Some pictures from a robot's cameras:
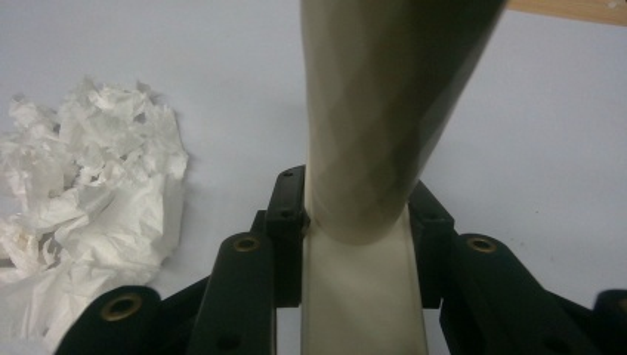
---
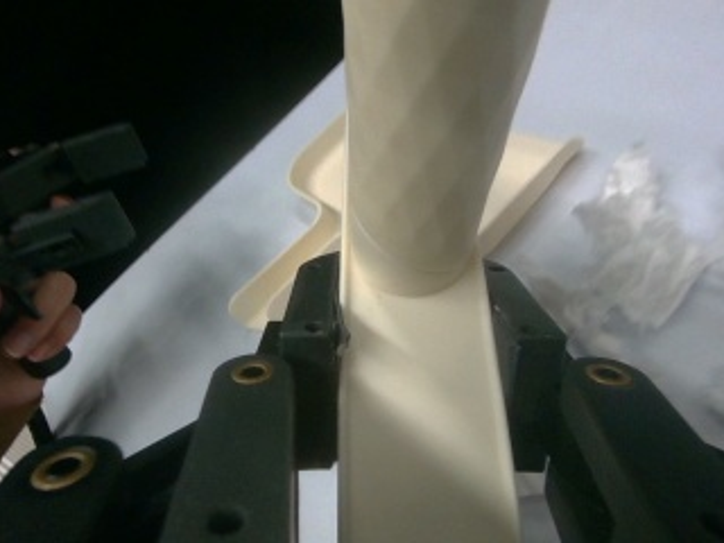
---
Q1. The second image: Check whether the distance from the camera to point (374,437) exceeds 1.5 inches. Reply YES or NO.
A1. YES

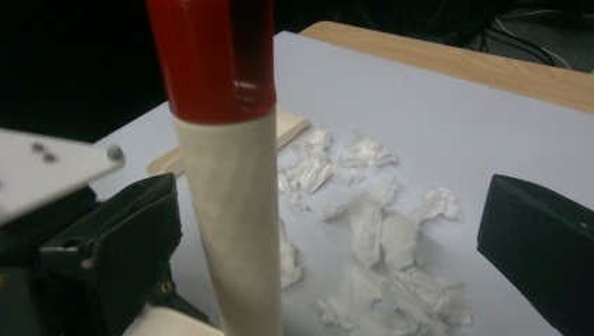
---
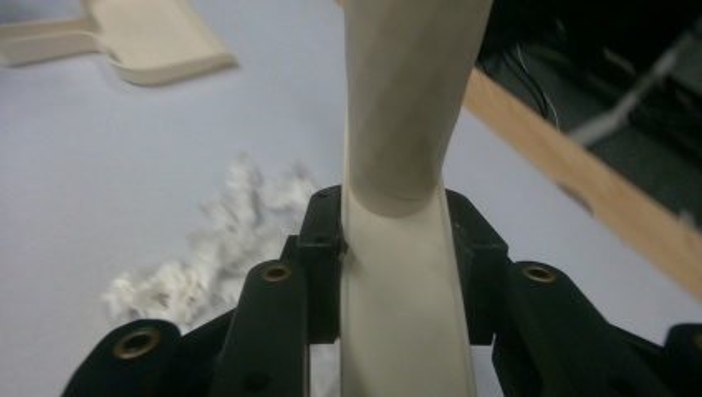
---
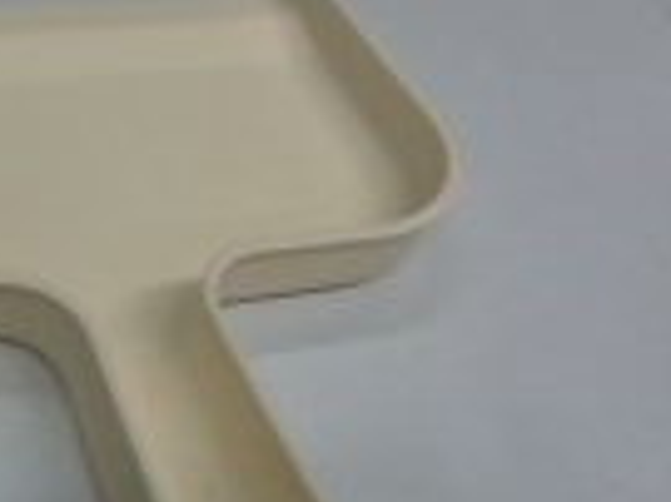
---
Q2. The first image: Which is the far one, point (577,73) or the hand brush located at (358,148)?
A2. Point (577,73), by depth.

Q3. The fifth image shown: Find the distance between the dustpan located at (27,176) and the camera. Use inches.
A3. Estimated at 8.8 inches.

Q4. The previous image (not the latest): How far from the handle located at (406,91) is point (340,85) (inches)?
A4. Somewhere around 12.0 inches.

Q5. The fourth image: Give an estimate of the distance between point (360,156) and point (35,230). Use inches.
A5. 9.7 inches

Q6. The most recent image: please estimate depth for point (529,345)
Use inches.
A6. I'd estimate 9.5 inches.

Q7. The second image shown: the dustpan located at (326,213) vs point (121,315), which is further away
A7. It's point (121,315).

